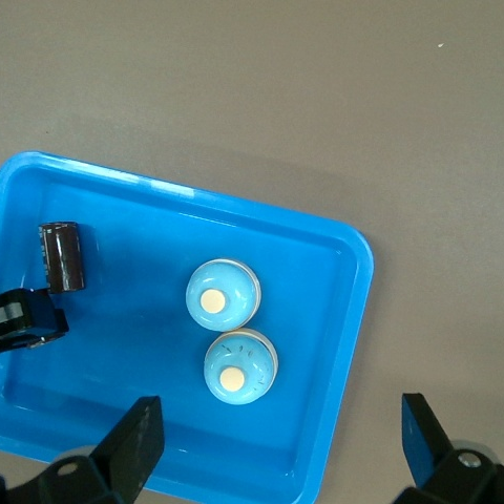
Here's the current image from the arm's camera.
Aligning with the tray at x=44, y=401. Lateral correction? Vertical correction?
You'd go 23.8 cm left and 10.5 cm down.
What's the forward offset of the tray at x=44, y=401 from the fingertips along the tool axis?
Roughly 20.9 cm.
